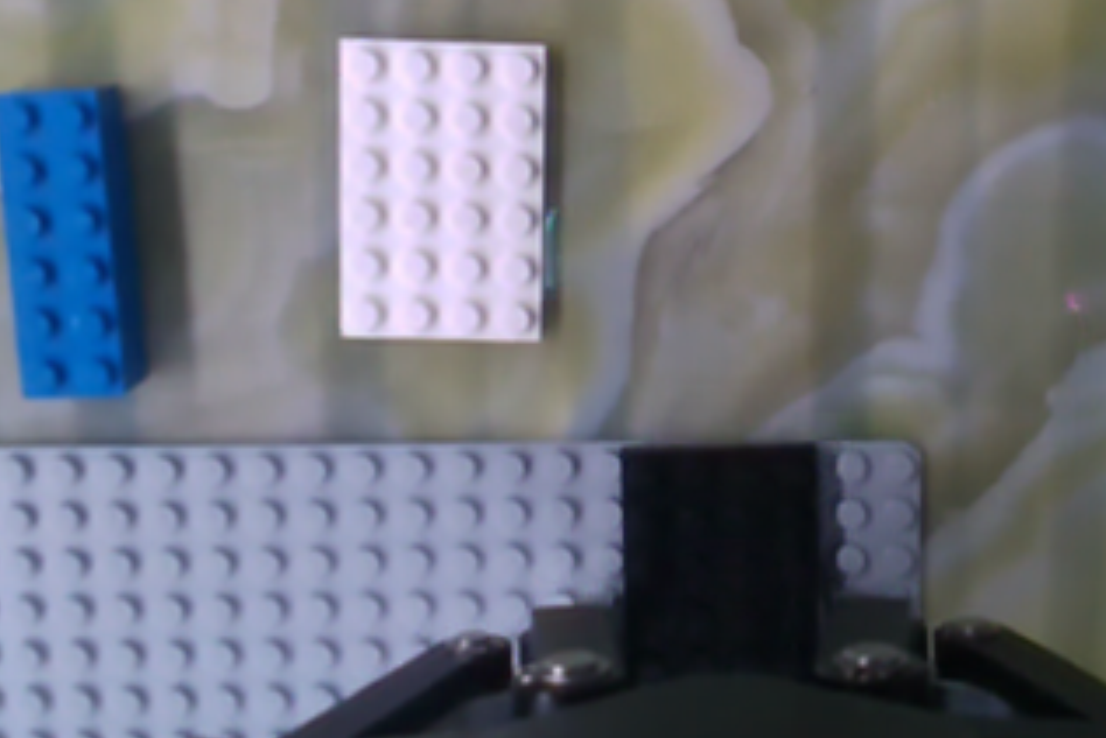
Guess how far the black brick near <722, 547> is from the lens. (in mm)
242 millimetres.
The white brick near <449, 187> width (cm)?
3.3 centimetres.
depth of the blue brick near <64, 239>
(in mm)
242 millimetres.
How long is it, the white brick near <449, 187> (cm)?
4.7 centimetres.
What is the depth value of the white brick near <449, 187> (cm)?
24.8 centimetres.
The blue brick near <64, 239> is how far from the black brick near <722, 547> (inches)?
4.4 inches.
